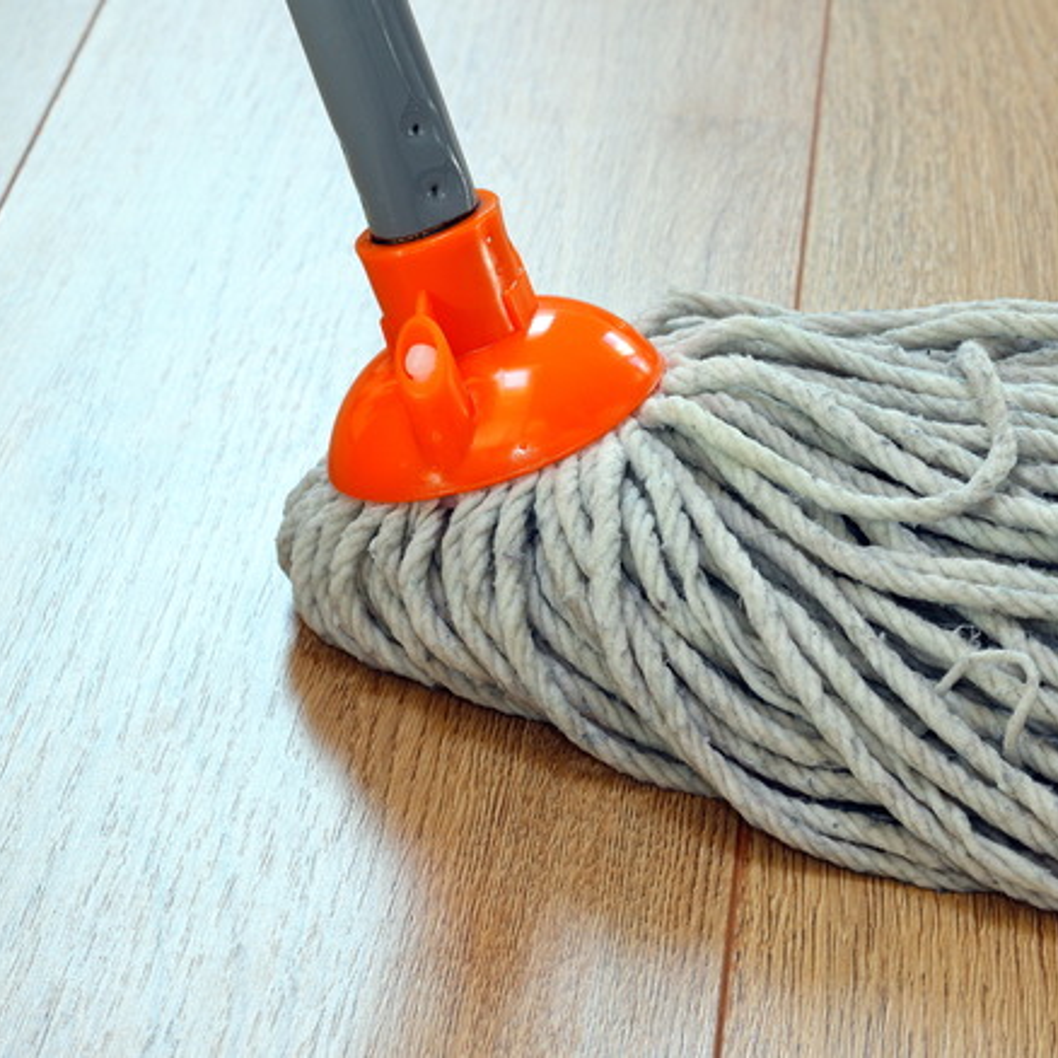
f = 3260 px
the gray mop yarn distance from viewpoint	74.8 centimeters
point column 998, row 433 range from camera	77.0 centimeters
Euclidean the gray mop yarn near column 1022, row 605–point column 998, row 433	4.6 centimeters
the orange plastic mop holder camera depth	78.2 centimeters
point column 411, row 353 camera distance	76.7 centimeters
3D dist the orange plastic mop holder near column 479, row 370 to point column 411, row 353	2.1 centimeters
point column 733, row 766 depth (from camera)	76.0 centimeters
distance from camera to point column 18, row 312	93.1 centimeters
